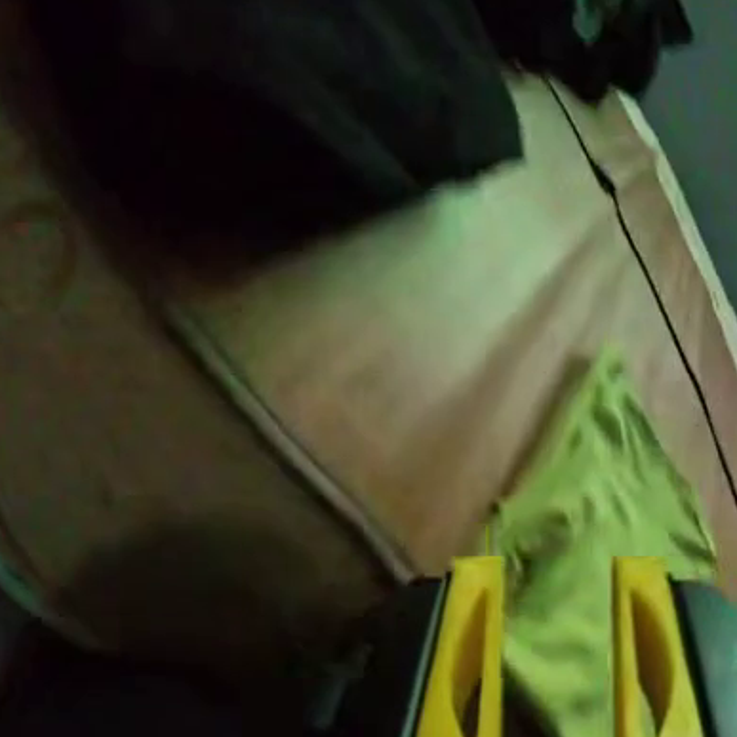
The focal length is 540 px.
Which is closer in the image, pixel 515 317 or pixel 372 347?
pixel 372 347

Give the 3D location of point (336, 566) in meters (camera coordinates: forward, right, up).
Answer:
(0.262, -0.019, -0.096)

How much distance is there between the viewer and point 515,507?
36.4cm

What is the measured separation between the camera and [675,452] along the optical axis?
0.734 metres

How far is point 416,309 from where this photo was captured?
1.275 ft

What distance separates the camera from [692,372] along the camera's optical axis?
0.965 m

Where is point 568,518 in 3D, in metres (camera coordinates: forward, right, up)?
(0.397, 0.158, -0.116)

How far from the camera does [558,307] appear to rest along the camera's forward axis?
581mm

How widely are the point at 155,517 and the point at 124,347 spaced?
78 mm

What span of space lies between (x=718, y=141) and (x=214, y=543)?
112.72 inches

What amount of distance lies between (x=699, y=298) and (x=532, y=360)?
44.32 inches

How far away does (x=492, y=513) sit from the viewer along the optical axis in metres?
0.361

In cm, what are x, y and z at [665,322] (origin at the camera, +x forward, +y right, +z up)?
(92.5, 53.8, 11.6)

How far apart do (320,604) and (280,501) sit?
5.8 cm

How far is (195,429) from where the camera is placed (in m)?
0.246

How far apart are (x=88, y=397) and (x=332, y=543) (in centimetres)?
13.4

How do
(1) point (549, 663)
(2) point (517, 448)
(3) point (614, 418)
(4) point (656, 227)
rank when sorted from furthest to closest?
(4) point (656, 227), (3) point (614, 418), (2) point (517, 448), (1) point (549, 663)

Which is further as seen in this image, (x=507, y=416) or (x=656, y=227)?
(x=656, y=227)

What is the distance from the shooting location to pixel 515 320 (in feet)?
1.609

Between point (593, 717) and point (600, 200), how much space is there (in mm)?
806

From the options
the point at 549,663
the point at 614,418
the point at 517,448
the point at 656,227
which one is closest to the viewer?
the point at 549,663

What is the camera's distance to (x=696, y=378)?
96.9 centimetres

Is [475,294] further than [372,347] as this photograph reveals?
Yes
